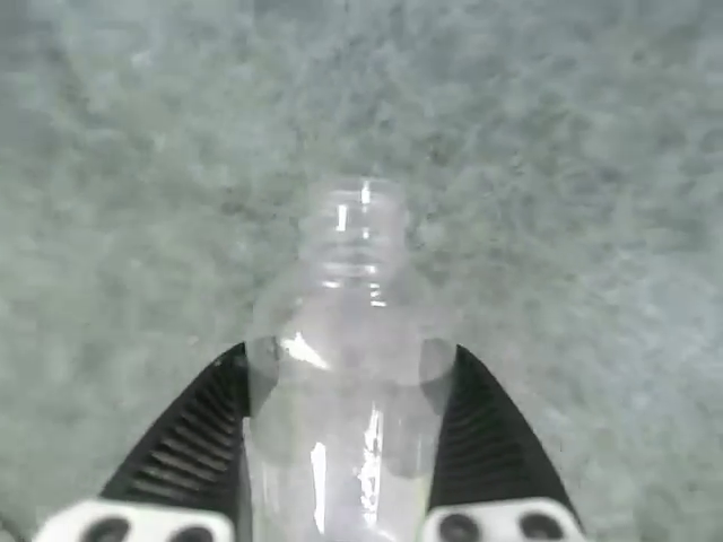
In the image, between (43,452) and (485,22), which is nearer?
(485,22)

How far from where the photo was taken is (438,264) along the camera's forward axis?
0.494 feet

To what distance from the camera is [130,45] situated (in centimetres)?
12.6

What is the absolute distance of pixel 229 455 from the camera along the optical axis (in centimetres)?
9.3

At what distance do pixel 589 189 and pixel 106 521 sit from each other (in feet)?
0.434

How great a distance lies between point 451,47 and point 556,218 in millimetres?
55

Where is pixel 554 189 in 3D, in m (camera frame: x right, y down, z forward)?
(0.050, -0.023, 0.141)

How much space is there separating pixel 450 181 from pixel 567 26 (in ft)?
0.151

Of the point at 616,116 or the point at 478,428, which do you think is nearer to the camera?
the point at 478,428

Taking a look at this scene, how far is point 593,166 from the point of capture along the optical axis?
0.138 m

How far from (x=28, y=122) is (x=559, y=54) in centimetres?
13.8

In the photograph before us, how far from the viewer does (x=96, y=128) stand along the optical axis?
0.135 metres

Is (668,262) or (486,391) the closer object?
(486,391)

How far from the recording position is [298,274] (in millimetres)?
143

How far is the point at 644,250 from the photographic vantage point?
14.8cm

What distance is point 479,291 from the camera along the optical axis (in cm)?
15.4

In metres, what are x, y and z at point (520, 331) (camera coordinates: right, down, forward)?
(0.047, 0.019, 0.160)

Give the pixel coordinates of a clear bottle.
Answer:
(356, 340)
